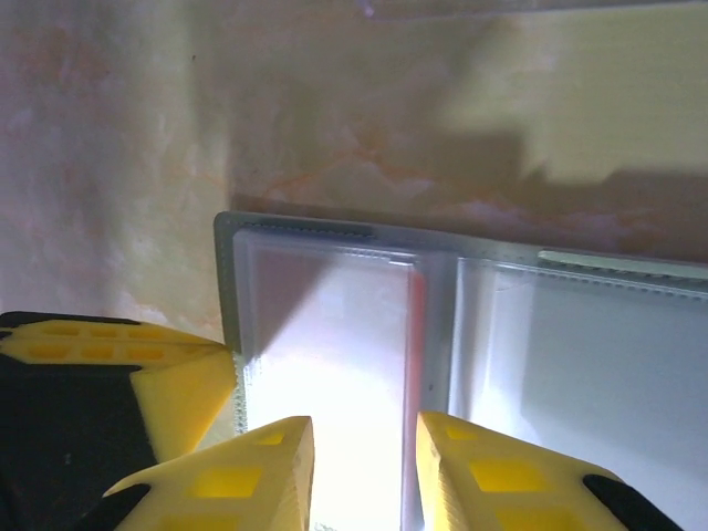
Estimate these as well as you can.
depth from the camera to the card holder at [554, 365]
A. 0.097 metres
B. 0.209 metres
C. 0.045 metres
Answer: A
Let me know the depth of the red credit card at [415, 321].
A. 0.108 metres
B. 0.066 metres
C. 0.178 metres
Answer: A
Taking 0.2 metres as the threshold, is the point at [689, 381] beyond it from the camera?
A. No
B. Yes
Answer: A
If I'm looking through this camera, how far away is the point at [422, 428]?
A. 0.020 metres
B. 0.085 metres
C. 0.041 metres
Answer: B
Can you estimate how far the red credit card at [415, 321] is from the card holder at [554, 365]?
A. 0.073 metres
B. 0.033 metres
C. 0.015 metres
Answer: B
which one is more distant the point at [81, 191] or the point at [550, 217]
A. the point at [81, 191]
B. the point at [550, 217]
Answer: A
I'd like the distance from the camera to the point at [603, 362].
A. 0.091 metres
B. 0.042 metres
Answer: A
